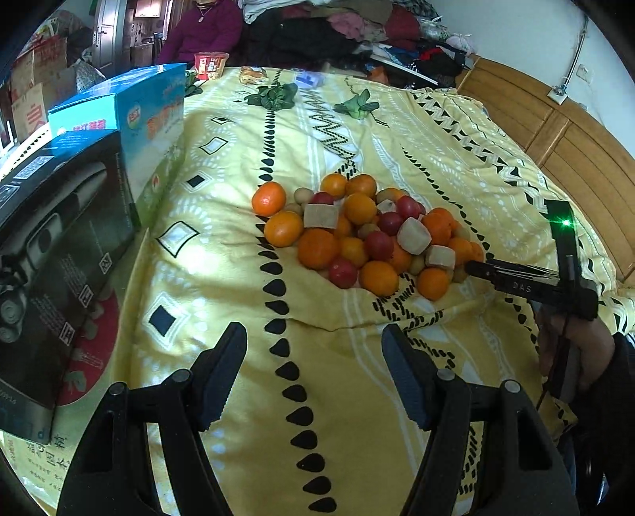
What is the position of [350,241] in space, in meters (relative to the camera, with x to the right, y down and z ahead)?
(0.034, -0.023, 0.244)

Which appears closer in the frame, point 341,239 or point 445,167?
point 341,239

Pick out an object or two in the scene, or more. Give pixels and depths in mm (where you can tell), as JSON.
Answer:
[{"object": "blue carton", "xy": [135, 119], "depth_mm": 129}, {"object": "snack cup", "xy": [210, 66]}, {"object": "wooden headboard", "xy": [564, 131]}, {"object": "yellow patterned bedspread", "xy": [222, 246], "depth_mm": 204}, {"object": "black box", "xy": [60, 254]}]

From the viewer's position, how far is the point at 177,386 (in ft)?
0.204

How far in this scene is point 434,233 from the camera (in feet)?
0.787

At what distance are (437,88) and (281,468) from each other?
1.608 metres

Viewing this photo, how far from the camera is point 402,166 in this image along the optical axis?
429 millimetres

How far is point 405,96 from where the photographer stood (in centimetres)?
86.2

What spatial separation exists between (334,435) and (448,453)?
12.2 cm

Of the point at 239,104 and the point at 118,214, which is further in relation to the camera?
the point at 239,104

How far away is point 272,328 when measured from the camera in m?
0.177

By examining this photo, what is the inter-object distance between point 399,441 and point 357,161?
400 millimetres

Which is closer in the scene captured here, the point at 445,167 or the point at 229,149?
the point at 229,149

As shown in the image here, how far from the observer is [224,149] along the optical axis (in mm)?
313

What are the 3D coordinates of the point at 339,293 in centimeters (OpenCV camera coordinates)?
(2.0, 2.6, 21.5)

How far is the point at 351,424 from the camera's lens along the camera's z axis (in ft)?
0.462

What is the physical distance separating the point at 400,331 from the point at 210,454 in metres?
0.134

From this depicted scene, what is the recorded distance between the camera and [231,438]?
0.118m
